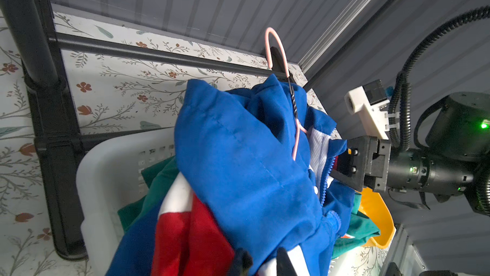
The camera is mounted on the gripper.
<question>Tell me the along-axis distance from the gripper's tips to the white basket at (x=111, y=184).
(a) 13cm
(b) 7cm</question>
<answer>(b) 7cm</answer>
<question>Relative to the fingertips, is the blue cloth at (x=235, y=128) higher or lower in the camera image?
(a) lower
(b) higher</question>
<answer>(b) higher</answer>
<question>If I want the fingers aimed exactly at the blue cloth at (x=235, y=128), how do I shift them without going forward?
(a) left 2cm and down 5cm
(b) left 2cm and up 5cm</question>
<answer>(b) left 2cm and up 5cm</answer>
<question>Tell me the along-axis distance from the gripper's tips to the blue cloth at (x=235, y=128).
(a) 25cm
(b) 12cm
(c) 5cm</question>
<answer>(c) 5cm</answer>
